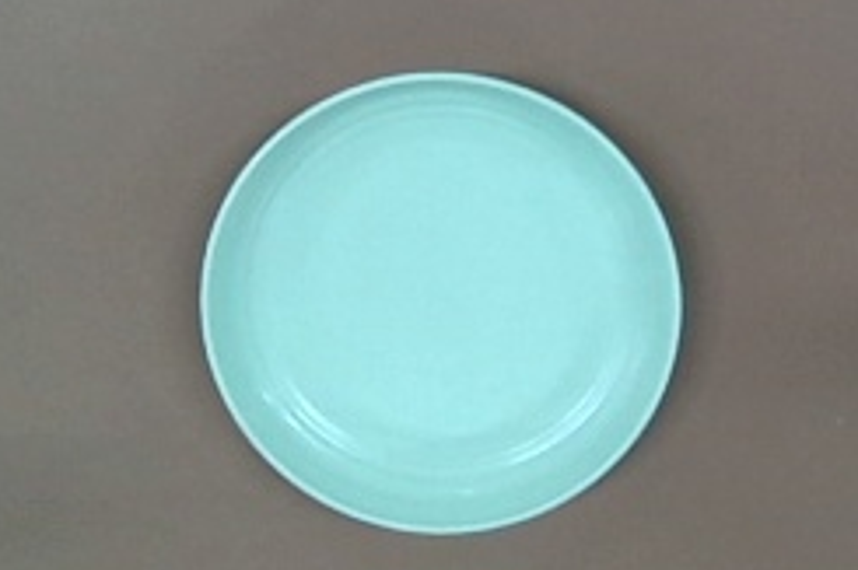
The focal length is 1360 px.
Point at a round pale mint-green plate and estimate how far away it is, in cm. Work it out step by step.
Pixel: (439, 271)
Edge pixels: (204, 304), (681, 304)
Size in the image = 681 − 204 = 477 px
Physical size ≈ 19.8 cm
Distance from the camera = focal length × physical size ÷ size in the image = 1360 × 19.8 ÷ 477 = 56.5 cm
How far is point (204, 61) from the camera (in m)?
0.569
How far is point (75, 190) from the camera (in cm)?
57.9
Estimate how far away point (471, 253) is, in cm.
57.8
